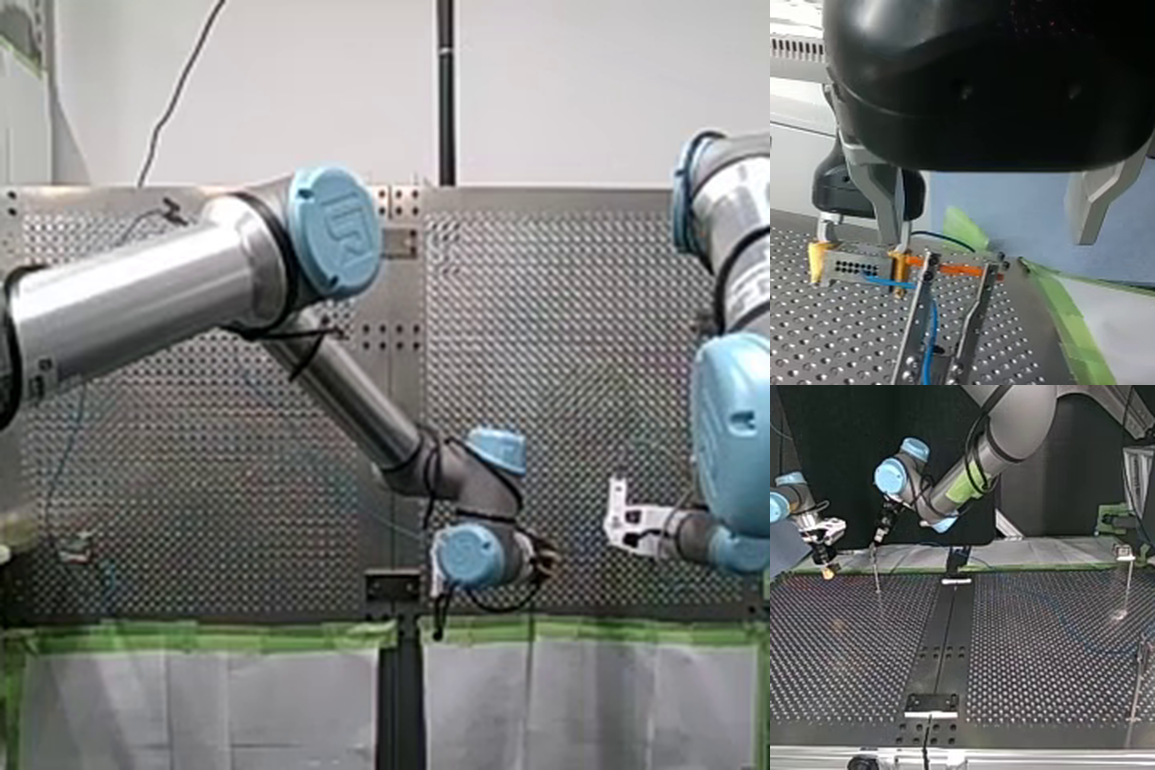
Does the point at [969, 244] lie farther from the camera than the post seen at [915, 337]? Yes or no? yes
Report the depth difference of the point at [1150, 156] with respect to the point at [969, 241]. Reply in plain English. It's 527 mm farther away.
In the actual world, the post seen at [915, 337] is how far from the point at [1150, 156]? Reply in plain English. About 1178 mm apart.
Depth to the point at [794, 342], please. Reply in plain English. 380 mm, roughly.
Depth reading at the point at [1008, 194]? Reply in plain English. Around 925 mm.
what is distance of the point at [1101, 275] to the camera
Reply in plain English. It's 744 mm away.
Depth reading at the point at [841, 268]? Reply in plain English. Maybe 311 mm.
